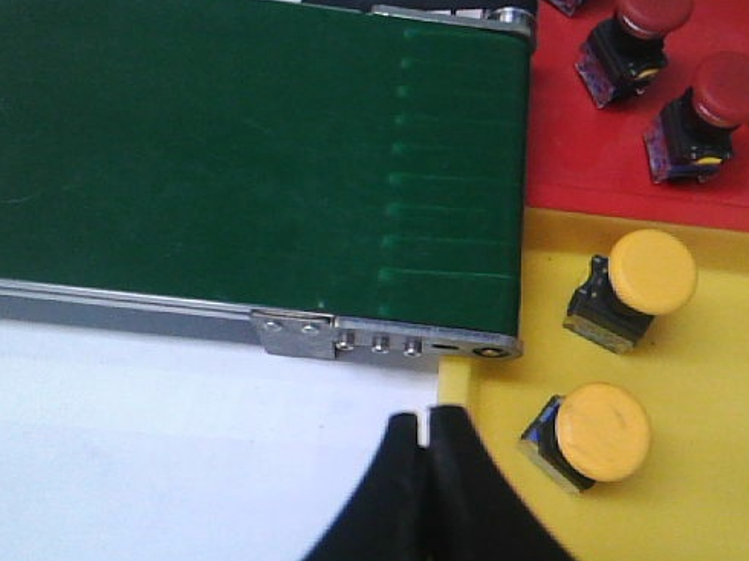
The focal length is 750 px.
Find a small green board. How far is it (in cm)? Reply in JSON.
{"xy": [187, 150], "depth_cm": 32.4}
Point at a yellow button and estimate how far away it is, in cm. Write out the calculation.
Position in the image: (651, 266)
Endpoints: (609, 272), (696, 272)
Apparent size = 696 - 609 = 87 px
Physical size ≈ 3.7 cm
Depth = focal length · physical size / apparent size = 750 · 3.7 / 87 = 31.9 cm
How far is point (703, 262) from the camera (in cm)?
39.9
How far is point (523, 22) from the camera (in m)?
0.363
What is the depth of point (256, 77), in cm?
33.8
